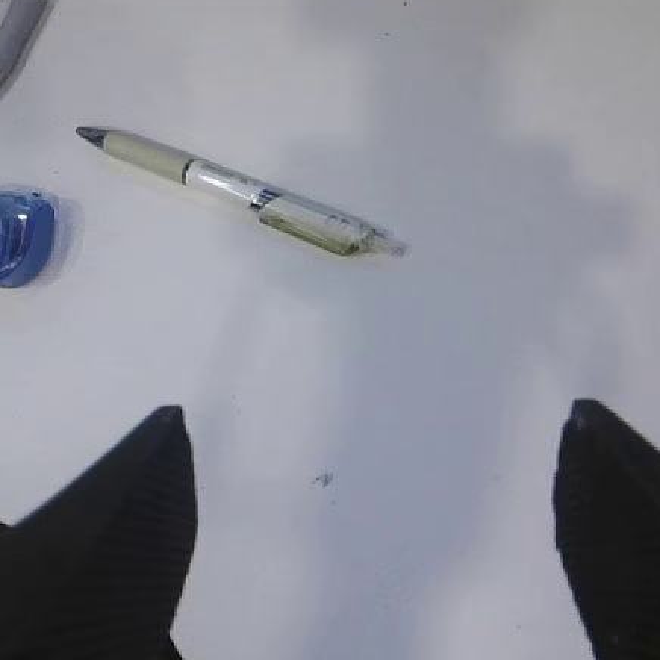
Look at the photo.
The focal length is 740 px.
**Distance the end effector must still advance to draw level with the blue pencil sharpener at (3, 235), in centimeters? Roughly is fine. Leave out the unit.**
19

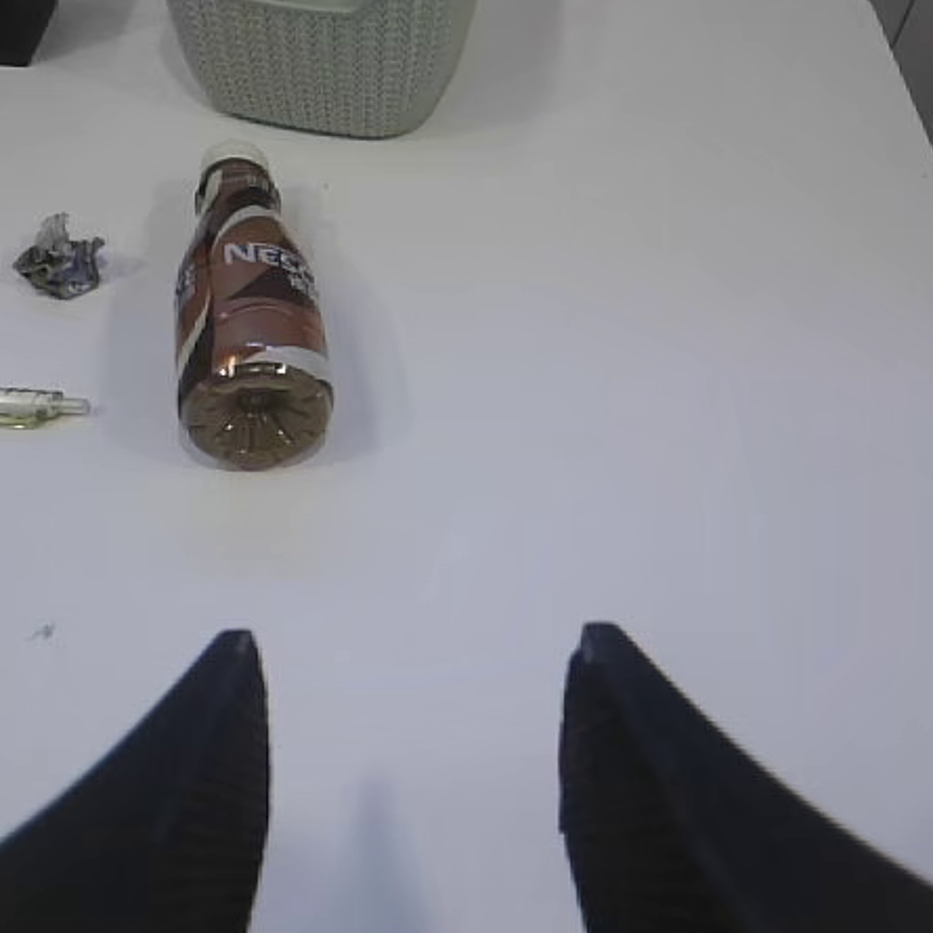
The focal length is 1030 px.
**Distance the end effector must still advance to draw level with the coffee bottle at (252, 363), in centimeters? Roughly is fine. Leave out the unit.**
24

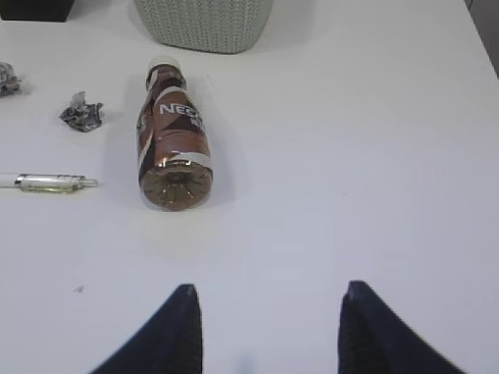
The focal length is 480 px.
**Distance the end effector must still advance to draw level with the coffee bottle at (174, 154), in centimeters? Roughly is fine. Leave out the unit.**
25

